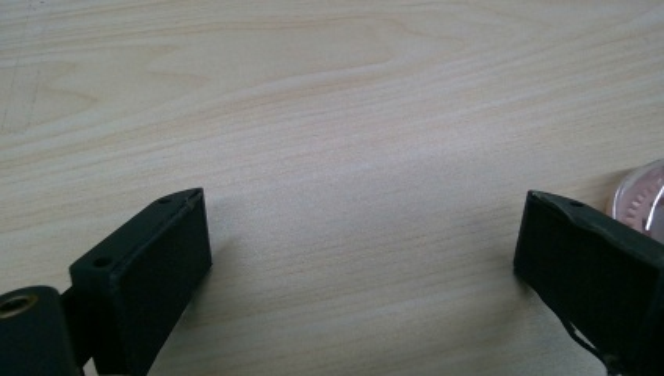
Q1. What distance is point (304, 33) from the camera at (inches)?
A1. About 5.6 in.

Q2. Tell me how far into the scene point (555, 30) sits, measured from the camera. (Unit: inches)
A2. 5.6 in from the camera.

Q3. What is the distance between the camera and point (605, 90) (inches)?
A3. Its depth is about 5.1 in.

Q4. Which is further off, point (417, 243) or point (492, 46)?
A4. Point (492, 46) is the more distant one.

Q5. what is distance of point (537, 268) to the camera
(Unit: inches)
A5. It's about 3.2 in away.

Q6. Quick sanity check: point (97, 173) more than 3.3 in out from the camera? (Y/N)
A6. Y

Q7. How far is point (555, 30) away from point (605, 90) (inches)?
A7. My estimate is 1.3 in.

